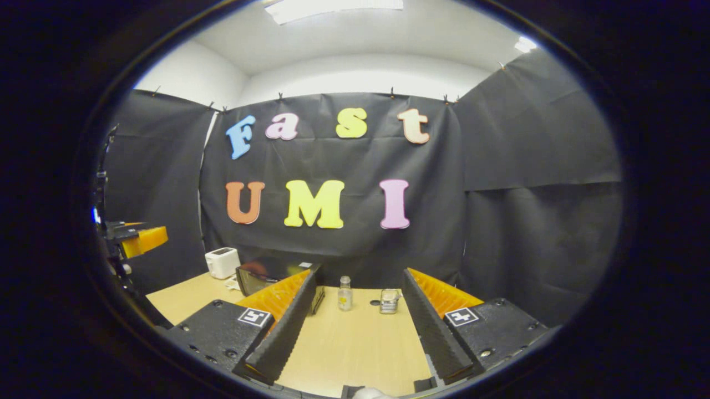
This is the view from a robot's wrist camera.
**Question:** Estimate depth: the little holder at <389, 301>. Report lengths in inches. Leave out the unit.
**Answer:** 24.7

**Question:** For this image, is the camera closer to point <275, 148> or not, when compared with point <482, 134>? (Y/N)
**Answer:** N.

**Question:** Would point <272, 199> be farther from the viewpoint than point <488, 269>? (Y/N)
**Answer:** Y.

